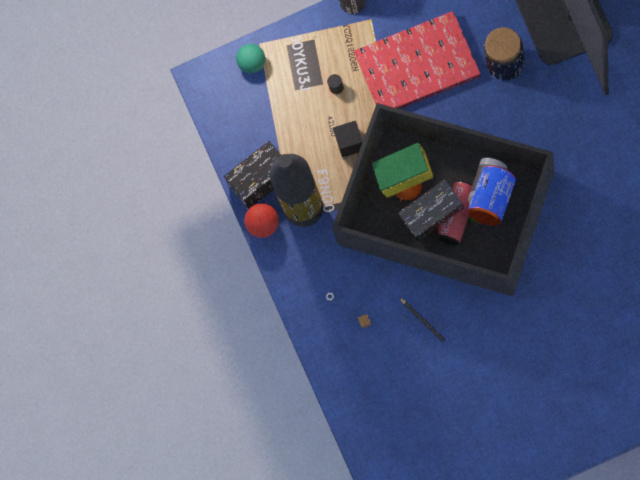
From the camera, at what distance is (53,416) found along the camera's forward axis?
573.7cm

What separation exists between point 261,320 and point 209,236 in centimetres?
25.7

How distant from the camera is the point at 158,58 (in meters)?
5.993

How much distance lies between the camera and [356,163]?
199.53 inches

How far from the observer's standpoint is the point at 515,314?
504.7 cm

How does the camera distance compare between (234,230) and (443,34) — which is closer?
(443,34)

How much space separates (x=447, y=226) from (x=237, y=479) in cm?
95.2

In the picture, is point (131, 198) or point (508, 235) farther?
point (131, 198)

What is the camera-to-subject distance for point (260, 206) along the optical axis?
5127 millimetres

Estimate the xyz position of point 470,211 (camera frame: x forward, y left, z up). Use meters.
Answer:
(4.976, -0.319, 0.060)

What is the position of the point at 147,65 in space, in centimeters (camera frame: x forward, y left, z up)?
(599.1, 44.0, 44.5)

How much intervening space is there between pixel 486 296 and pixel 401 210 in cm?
27.1

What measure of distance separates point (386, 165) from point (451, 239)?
0.213 meters

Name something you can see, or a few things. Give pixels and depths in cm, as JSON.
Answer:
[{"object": "box", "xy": [253, 175], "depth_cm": 514.4}, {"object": "jar", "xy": [504, 54], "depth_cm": 510.6}]

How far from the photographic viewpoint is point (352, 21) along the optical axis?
5302 mm

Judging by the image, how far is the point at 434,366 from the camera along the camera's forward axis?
16.514 feet

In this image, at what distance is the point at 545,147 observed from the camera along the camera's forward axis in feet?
16.908

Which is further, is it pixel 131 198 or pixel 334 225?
pixel 131 198
